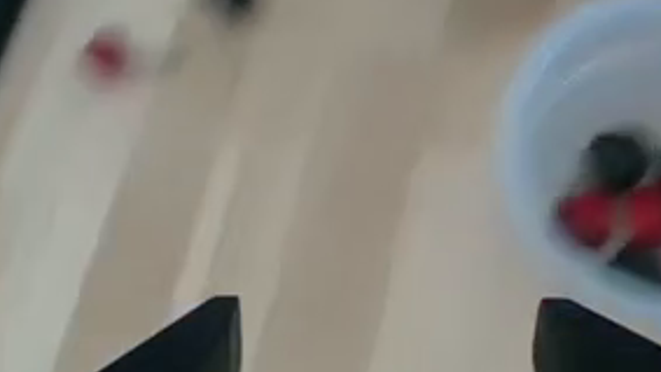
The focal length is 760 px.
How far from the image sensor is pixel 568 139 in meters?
0.311

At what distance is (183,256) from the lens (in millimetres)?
334

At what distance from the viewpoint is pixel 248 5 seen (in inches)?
14.85

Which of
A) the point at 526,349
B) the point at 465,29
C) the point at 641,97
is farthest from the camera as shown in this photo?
the point at 465,29

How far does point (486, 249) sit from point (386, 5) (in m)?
0.128

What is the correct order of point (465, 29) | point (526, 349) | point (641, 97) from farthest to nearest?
point (465, 29) > point (641, 97) > point (526, 349)

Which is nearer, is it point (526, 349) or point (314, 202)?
point (526, 349)

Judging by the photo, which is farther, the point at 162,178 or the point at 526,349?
the point at 162,178

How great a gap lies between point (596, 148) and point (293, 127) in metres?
0.131

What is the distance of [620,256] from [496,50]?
106 mm

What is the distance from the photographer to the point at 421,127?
0.329m

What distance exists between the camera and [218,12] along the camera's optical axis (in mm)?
381

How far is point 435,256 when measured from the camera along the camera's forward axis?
0.305 metres

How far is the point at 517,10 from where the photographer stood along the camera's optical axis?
338 mm

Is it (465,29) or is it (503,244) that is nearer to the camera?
(503,244)

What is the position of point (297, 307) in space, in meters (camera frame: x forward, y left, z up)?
(0.312, 0.013, -0.050)

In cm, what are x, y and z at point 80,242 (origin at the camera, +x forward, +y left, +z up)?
(35.1, 11.6, -2.6)

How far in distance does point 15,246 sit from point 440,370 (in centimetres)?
21.0

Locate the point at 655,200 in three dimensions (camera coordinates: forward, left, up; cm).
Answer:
(27.3, -11.7, -0.5)

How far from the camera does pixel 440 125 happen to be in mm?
327

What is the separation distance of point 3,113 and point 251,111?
13.9 cm

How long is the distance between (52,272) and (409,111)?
180mm

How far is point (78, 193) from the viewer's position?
1.187ft
